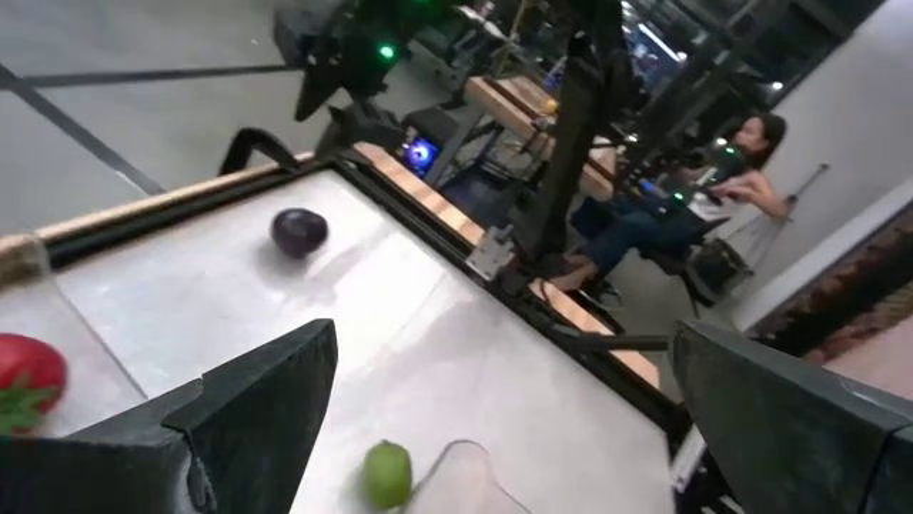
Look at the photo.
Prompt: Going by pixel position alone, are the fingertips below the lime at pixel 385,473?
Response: No.

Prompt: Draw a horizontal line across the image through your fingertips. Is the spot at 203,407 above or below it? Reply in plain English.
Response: In the image, the spot at 203,407 is below the fingertips.

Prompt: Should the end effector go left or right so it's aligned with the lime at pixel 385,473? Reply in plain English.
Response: Left!

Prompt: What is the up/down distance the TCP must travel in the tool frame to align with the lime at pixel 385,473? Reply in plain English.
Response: Should be 25.5 cm down.

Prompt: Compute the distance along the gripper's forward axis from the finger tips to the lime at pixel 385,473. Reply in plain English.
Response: 21.8 cm forward.

